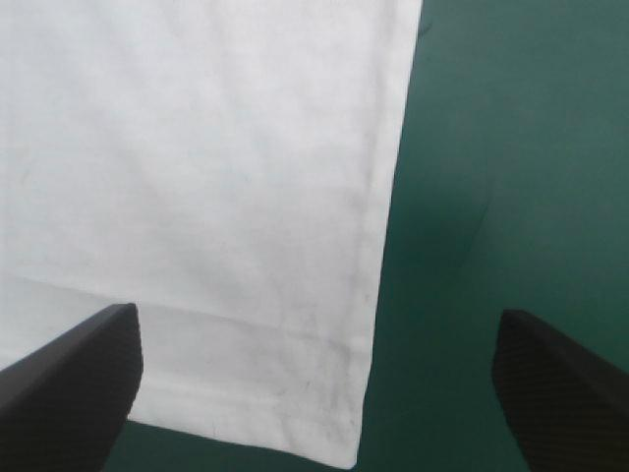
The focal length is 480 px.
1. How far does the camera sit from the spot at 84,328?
10.2 centimeters.
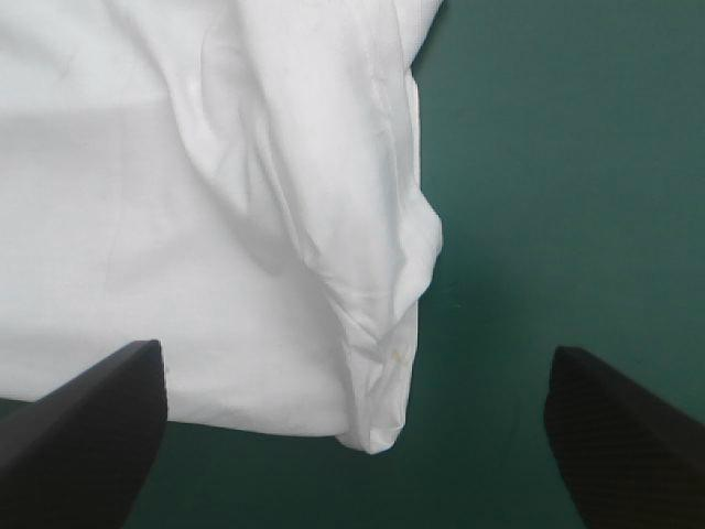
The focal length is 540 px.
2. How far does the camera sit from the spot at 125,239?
27.7 centimeters.
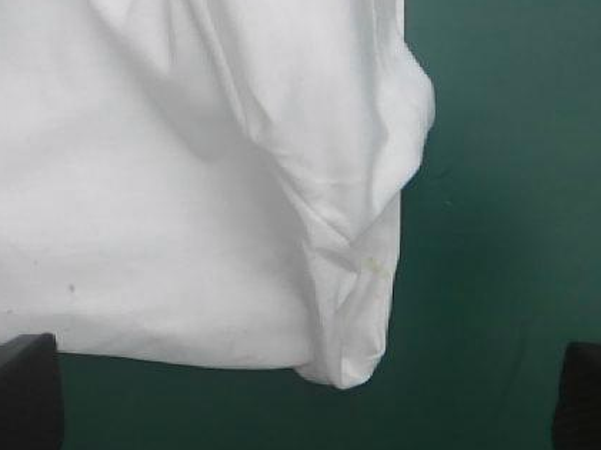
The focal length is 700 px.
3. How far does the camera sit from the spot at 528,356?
25.3 centimeters.
